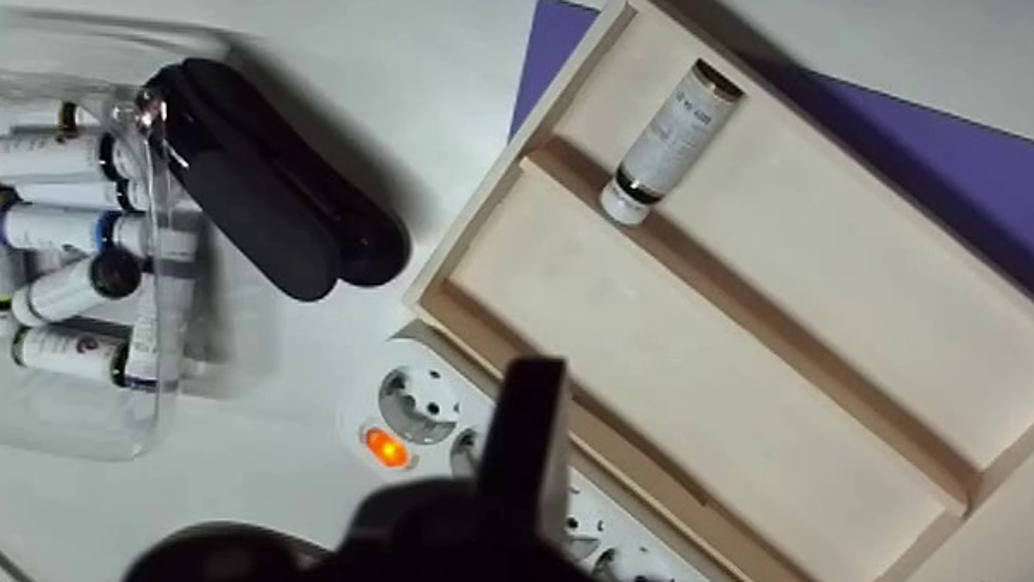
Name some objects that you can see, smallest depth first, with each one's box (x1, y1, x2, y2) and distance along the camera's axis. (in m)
small paint tube: [598, 62, 742, 227]; 0.510 m
small paint tube: [10, 249, 141, 328]; 0.595 m
small paint tube: [14, 180, 148, 211]; 0.595 m
small paint tube: [125, 230, 198, 390]; 0.601 m
small paint tube: [10, 326, 129, 386]; 0.632 m

